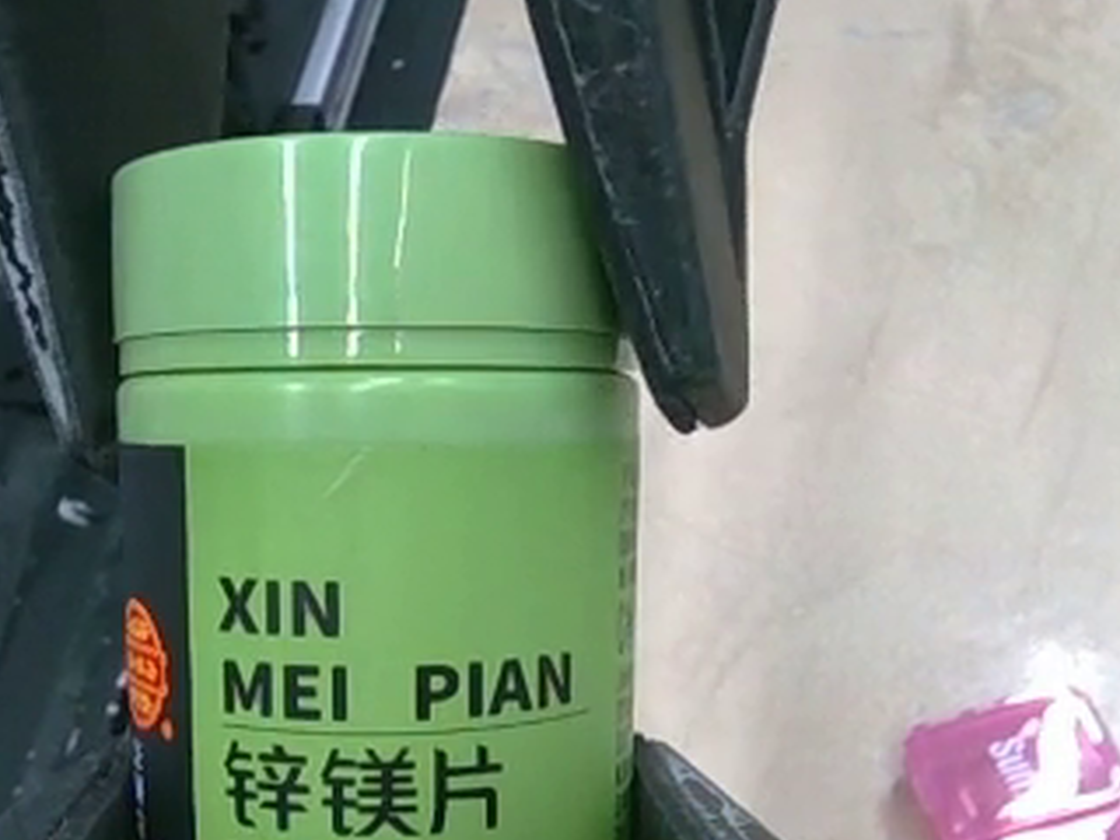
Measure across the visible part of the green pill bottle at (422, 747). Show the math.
Actual size ≈ 4.4 cm
Opposite edges: (134, 755), (627, 743)
Apparent size = √((627 - 134)² + (755 - 743)²) = 493 px
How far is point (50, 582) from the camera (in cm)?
39.0
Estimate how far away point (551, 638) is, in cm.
11.5
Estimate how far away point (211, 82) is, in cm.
15.9
